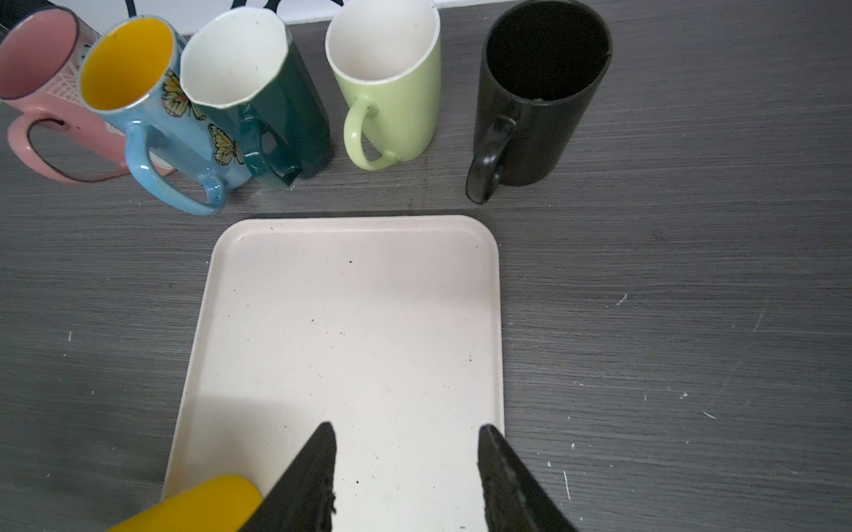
### Suppose the butterfly mug at pixel 161,106 is slid to the left in the camera's view while the gripper stays still. Relative to the gripper, is the butterfly mug at pixel 161,106 moving toward it or away from it?
Away from it.

### If a robot that mixes up left and right were told to grab the one on the left in this view, which of the black mug at pixel 548,43 or the butterfly mug at pixel 161,106 would it grab?
The black mug.

